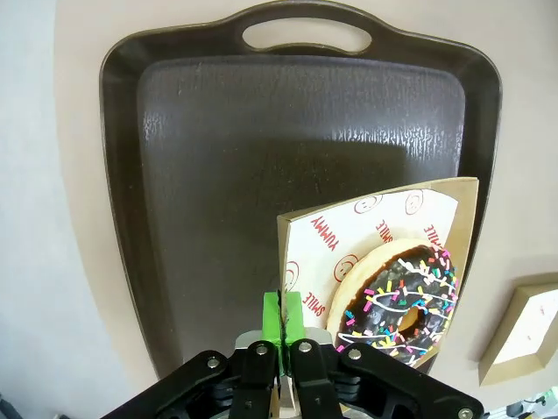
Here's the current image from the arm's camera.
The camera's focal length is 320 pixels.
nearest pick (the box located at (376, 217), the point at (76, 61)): the box located at (376, 217)
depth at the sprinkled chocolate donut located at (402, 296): 14.1 centimetres
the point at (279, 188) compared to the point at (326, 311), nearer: the point at (326, 311)
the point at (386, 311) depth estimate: 14.2 centimetres
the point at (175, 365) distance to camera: 30.6 centimetres
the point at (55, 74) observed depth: 20.6 centimetres
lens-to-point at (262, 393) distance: 7.8 centimetres
